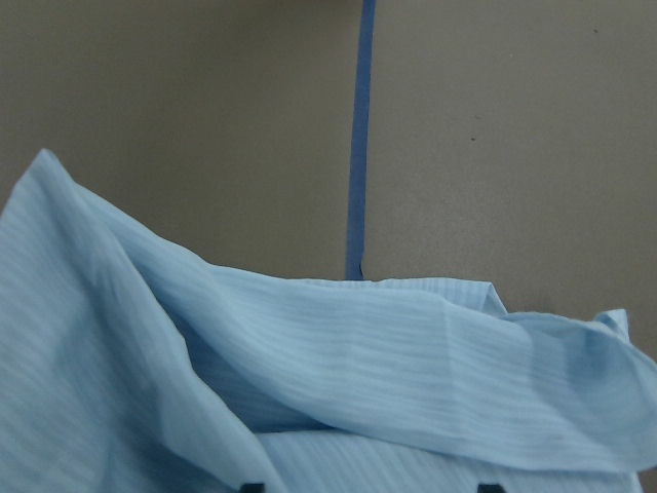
Question: Say the depth of the point at <584, 251>.
1. 4.8 in
2. 3.2 in
3. 10.6 in
4. 7.2 in
Answer: 3

Question: Given the point at <272, 407> and the point at <549, 189>, return the one farther from the camera.
1. the point at <272, 407>
2. the point at <549, 189>
Answer: 2

Question: distance from camera to the point at <74, 259>?
1. 11.0 in
2. 16.5 in
3. 7.3 in
Answer: 3

Question: Estimate how far from the lens the point at <631, 434> is.
1. 7.2 in
2. 3.5 in
3. 1.7 in
Answer: 1

Question: From the camera, how far is the point at <414, 213>?
1. 23.0 in
2. 33.5 in
3. 15.8 in
4. 10.8 in
Answer: 4

Question: How far is the point at <425, 478> from me, looking through this camera?
1. 7.0 in
2. 11.8 in
Answer: 1

